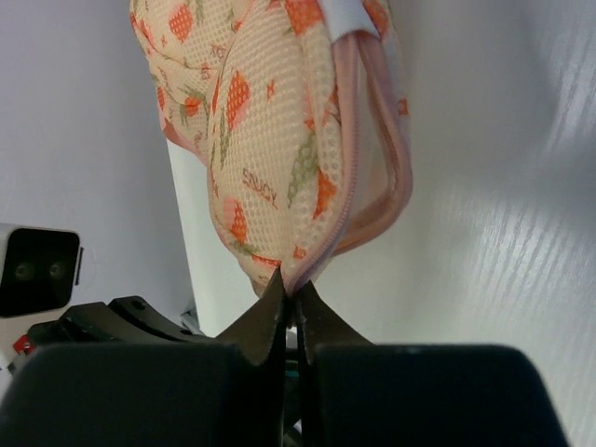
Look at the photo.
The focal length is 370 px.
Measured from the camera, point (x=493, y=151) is 6.2 inches away.
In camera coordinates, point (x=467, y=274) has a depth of 7.2 inches.
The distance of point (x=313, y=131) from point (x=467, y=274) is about 4.7 inches.
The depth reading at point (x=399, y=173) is 5.0 inches.
